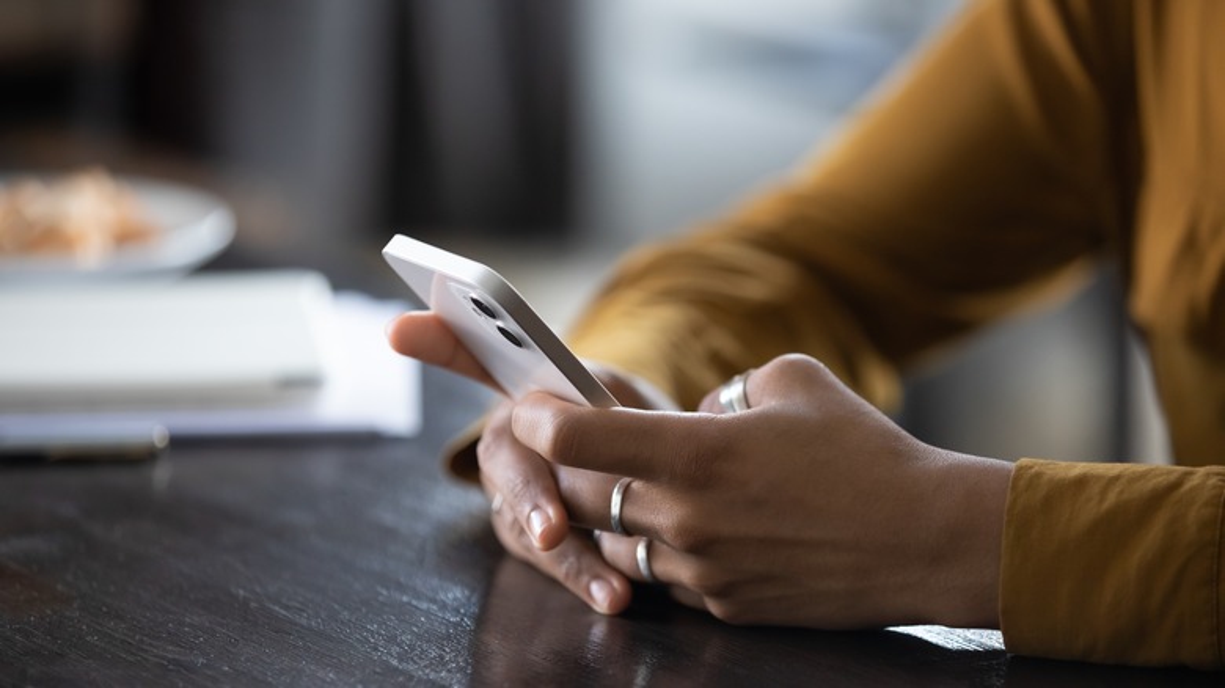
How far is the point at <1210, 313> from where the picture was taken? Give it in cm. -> The camera is 103.4 centimeters from the point at <1210, 313>.
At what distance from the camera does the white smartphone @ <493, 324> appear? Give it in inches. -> Estimated at 30.8 inches.
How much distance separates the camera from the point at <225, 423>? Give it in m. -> Somewhere near 1.020 meters.
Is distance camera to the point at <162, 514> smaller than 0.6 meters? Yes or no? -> no
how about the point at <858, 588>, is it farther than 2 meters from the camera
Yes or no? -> no
